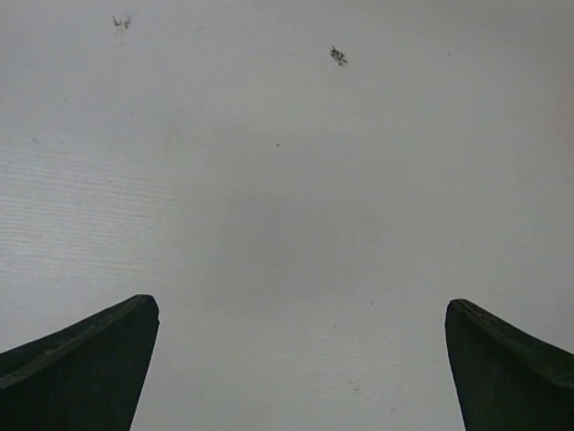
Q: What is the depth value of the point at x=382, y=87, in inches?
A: Depth: 19.1 in.
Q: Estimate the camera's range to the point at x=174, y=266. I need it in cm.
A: Estimated at 36.2 cm.
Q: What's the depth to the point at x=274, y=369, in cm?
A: Roughly 35.8 cm from the viewpoint.
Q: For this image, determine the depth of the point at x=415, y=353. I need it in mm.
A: Maybe 398 mm.
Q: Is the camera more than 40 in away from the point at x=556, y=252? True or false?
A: false
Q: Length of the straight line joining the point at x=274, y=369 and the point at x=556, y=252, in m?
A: Somewhere around 0.331 m.
